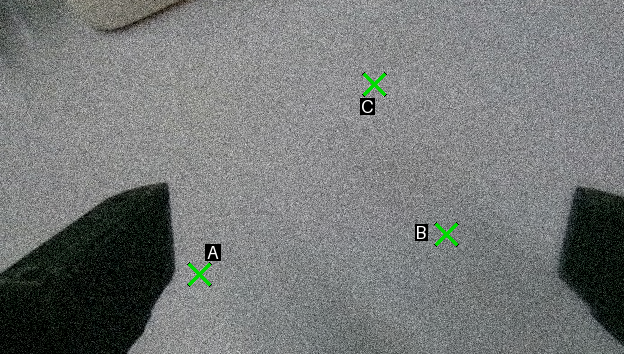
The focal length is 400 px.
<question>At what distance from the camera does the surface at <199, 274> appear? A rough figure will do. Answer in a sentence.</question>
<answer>From the viewpoint of this photo, the surface at <199, 274> is 19 cm away.</answer>
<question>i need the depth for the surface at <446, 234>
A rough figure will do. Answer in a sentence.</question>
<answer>The camera is separated from the surface at <446, 234> by 18 cm.</answer>
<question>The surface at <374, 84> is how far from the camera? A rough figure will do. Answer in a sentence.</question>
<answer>The z-distance from the camera to the surface at <374, 84> is 25 cm.</answer>
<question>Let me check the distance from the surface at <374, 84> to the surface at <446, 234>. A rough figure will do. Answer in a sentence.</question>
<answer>Taking depth into account, the surface at <374, 84> and the surface at <446, 234> are 11 cm apart.</answer>
